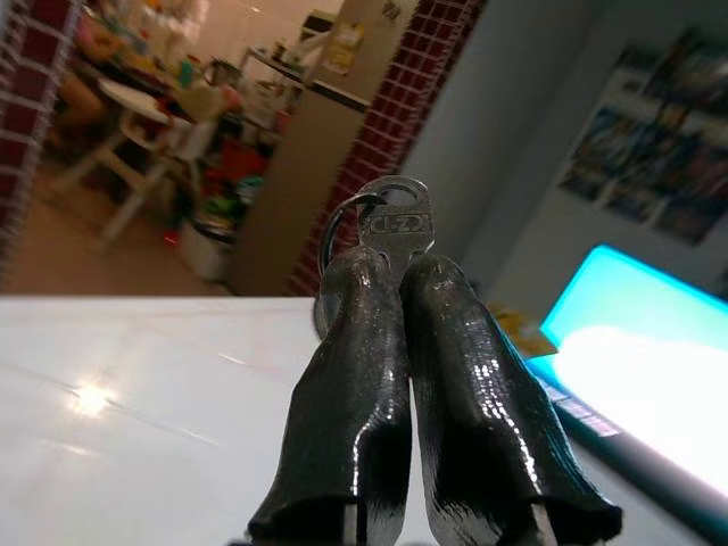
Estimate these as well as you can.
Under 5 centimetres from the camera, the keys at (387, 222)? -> No.
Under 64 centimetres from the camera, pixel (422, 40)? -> No.
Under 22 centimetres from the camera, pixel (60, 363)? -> No.
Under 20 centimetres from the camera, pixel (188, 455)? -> No.
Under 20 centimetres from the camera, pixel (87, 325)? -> No.
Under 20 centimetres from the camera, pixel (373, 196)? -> Yes.
